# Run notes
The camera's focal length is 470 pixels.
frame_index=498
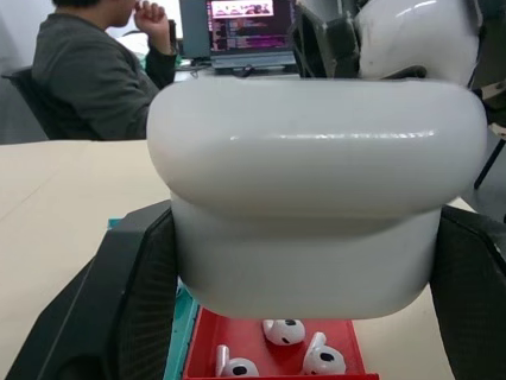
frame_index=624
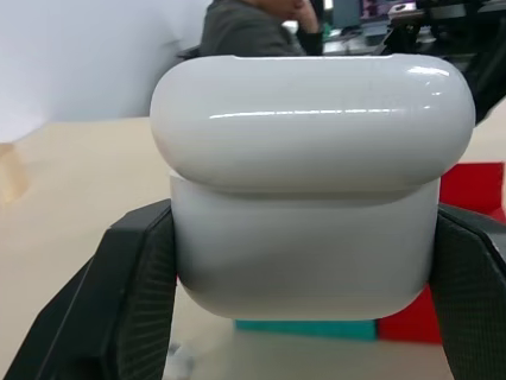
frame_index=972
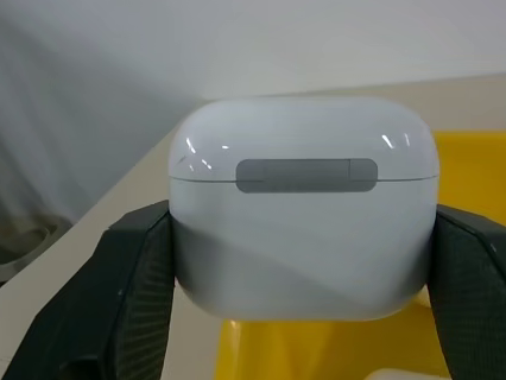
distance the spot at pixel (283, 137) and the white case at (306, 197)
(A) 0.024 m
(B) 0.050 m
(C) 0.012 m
C
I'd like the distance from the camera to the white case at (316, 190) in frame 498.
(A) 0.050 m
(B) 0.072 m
B
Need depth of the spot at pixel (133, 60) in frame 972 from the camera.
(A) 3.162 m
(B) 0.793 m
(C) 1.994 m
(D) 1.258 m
B
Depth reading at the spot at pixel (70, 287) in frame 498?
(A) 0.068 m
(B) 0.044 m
A
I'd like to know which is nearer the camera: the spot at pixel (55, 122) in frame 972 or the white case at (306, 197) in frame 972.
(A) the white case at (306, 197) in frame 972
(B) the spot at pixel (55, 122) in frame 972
A
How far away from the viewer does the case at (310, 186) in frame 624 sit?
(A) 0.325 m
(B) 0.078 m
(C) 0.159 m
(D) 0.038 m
B
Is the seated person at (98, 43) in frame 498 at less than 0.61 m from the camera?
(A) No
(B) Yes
A
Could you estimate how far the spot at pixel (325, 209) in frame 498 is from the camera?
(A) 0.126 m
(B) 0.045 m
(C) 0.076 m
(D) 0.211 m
C
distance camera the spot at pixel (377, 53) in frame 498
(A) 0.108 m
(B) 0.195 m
A
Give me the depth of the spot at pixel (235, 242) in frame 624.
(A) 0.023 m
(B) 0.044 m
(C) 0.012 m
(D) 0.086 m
D
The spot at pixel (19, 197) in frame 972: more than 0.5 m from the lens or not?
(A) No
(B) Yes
B
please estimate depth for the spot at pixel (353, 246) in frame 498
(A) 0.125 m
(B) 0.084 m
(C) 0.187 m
B
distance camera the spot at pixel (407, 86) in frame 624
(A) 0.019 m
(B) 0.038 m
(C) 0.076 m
C
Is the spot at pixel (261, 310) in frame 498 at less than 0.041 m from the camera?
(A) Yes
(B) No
B
